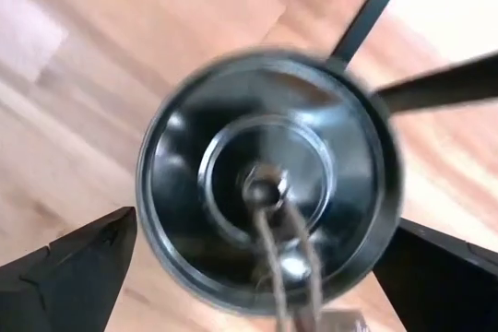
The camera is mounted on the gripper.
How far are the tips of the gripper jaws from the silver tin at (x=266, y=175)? 2.1 centimetres.
